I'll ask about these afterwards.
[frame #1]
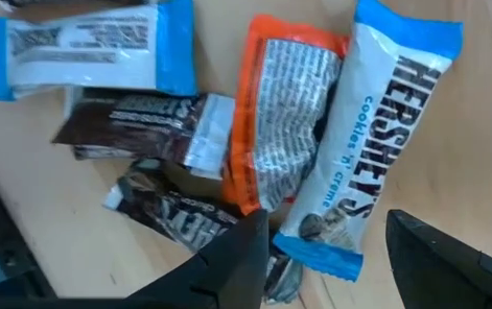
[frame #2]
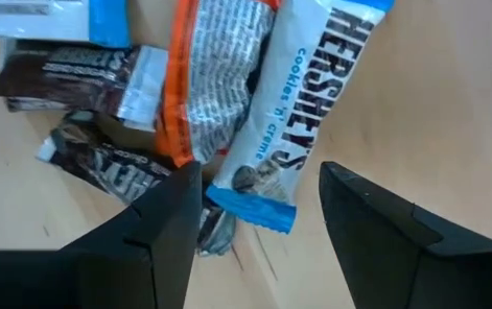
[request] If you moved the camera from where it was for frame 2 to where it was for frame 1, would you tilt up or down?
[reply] up
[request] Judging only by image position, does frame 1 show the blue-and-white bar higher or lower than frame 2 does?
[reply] lower
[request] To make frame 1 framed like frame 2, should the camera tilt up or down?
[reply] down
